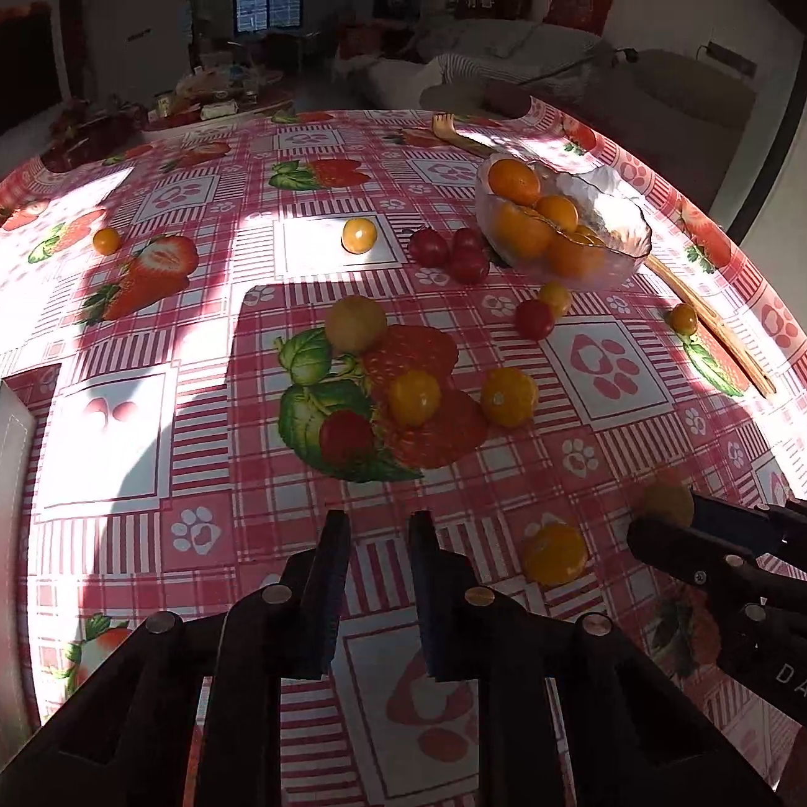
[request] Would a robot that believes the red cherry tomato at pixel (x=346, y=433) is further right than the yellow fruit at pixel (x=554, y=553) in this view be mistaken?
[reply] Yes.
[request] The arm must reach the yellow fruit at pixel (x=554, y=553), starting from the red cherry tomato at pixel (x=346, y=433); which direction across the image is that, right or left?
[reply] Right.
